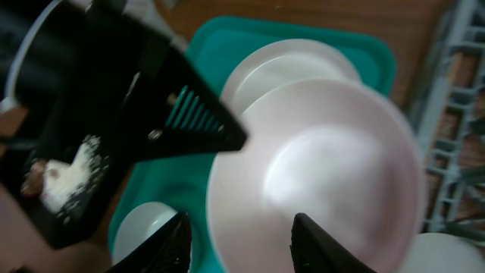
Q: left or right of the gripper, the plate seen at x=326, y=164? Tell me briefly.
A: That's right.
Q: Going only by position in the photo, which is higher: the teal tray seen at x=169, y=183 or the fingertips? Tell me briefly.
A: In the photo, the teal tray seen at x=169, y=183 appears higher than the fingertips.
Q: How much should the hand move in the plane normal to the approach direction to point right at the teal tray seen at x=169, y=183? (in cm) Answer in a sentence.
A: Move the gripper 11.0 centimetres to the left and 15.1 centimetres down.
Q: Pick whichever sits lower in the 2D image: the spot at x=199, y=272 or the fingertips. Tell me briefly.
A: In the 2D image, the spot at x=199, y=272 appears lower than the fingertips.
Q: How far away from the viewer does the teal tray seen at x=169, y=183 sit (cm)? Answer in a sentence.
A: The camera is 37.6 centimetres from the teal tray seen at x=169, y=183.
